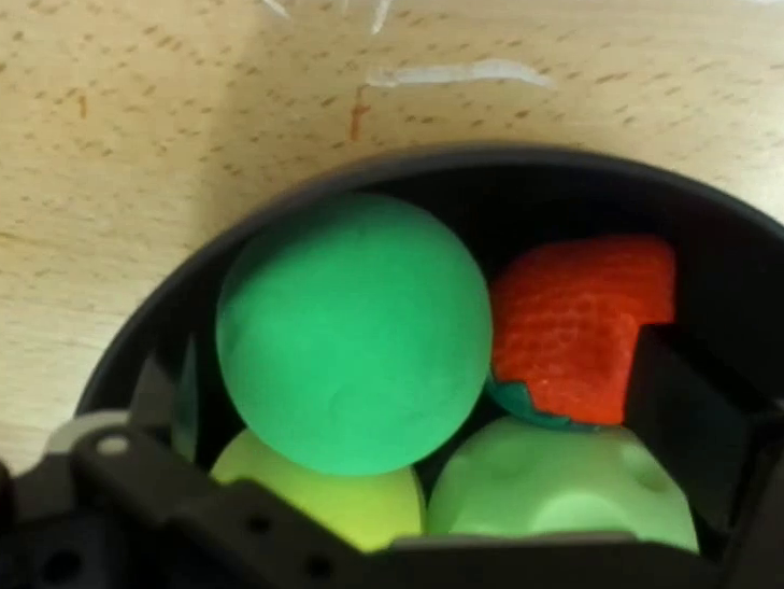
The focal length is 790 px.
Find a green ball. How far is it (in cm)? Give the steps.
Position in the image: (353, 334)
Edge pixels: (232, 401), (482, 276)
Apparent size = √((482 - 232)² + (401 - 276)²) = 280 px
Actual size ≈ 6.0 cm
Distance from the camera = focal length · actual size / apparent size = 790 · 6.0 / 280 = 16.9 cm
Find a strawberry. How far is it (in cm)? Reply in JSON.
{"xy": [579, 323], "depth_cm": 17.4}
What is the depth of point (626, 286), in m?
0.17
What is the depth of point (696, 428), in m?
0.14
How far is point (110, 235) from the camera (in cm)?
21.3
